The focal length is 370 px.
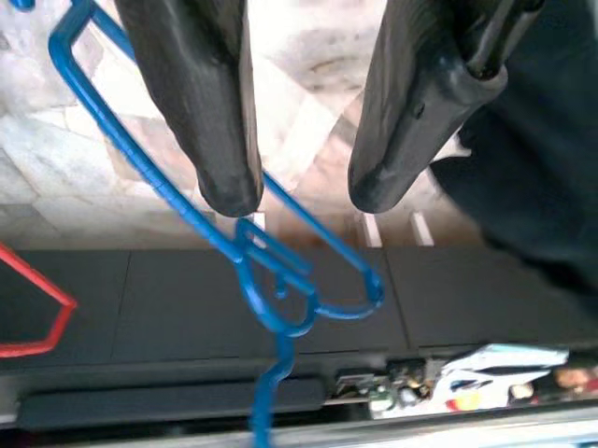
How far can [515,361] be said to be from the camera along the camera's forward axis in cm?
105.2

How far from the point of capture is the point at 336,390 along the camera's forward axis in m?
1.058

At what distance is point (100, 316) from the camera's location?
0.915 m

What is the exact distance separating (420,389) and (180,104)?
1265 mm

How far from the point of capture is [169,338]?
2.944 ft

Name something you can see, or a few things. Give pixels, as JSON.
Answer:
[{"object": "blue hanger", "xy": [272, 292]}]

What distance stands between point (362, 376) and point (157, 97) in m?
1.056

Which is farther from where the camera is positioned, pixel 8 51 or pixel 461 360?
pixel 461 360

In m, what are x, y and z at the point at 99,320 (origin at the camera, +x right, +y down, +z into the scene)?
(-0.499, 0.231, 0.909)

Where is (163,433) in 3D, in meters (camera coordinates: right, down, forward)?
(-0.373, 0.559, 0.989)

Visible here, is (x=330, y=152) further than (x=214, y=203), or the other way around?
(x=330, y=152)

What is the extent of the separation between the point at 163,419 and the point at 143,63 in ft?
3.496

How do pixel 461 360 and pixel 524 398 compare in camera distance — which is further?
pixel 524 398

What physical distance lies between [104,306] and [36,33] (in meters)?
0.639

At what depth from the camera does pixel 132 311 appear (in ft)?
3.051

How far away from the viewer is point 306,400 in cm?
97.5

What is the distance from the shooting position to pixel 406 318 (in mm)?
989

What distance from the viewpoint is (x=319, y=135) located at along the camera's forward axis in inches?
43.03
